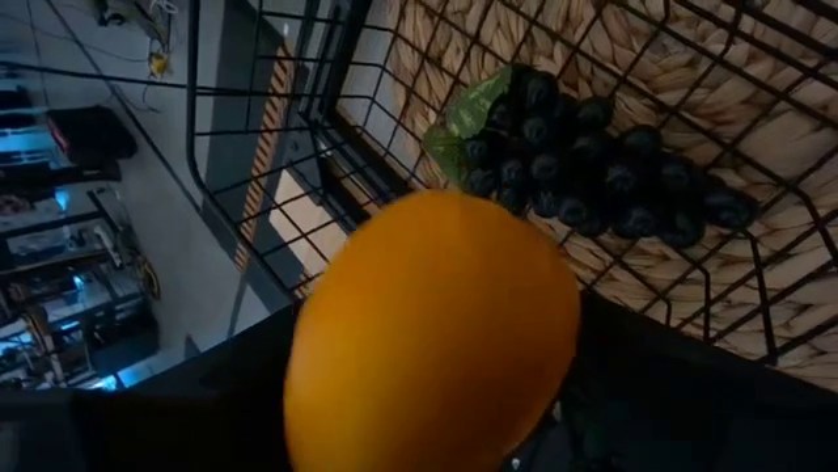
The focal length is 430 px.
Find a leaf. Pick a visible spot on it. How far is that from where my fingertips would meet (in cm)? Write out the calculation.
Where the fingertips would meet: pixel (461, 313), depth ≈ 11.0 cm
Leaf: pixel (466, 113), depth ≈ 20.7 cm
Forward = object depth - fingertip depth = 20.7 - 11.0 = 9.7 cm
Right of the fingertips ≈ 1.2 cm
Down from the fingertips ≈ -8.1 cm
Straight-line distance = √(forward² + right² + down²) = √(9.7² + 1.2² + (-8.1)²) = 12.7 cm
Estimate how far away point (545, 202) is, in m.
0.19
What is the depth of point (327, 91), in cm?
34.3
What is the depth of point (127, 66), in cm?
263.0
